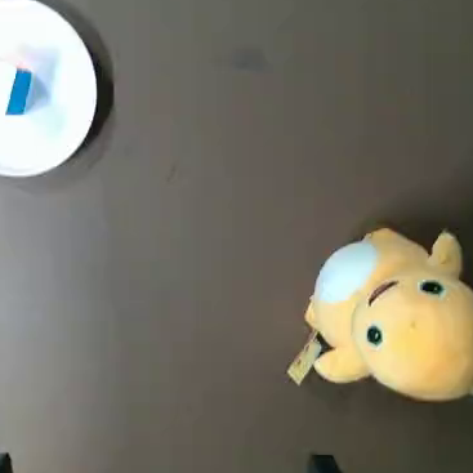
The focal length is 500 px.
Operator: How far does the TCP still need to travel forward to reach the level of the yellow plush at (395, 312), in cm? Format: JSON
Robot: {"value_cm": 25.5}
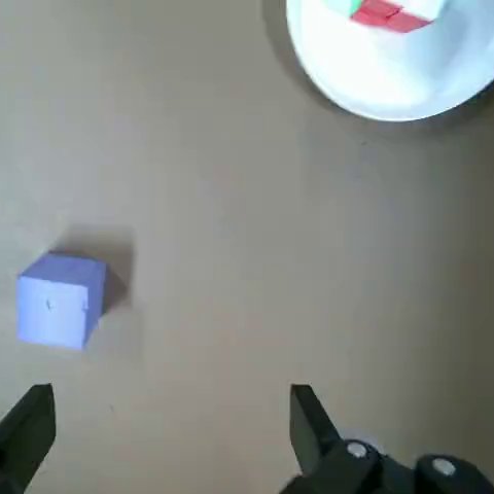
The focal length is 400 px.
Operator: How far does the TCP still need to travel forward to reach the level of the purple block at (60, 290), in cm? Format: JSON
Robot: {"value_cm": 16.9}
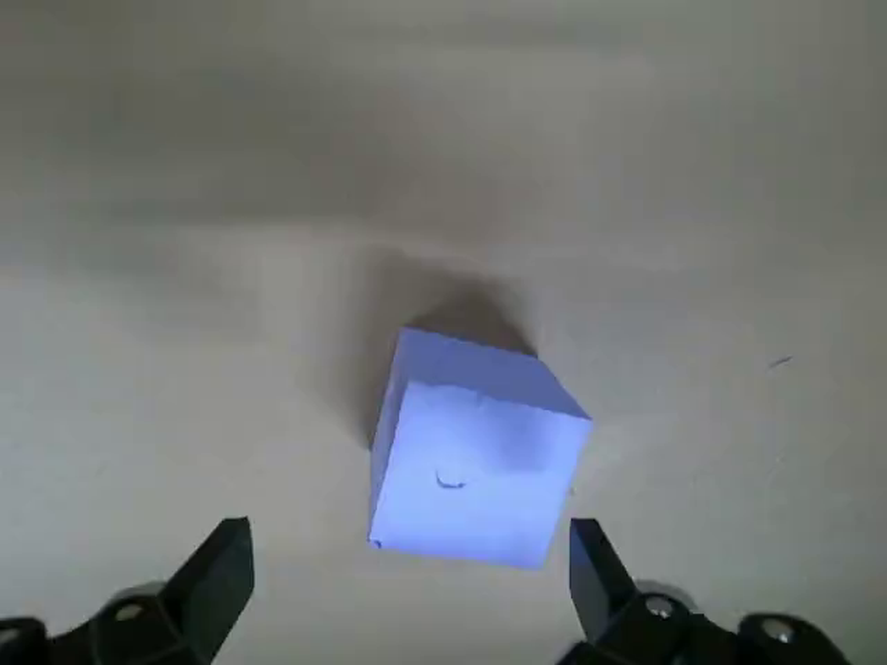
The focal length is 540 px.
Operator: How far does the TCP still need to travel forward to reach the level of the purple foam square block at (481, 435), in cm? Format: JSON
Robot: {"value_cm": 1.3}
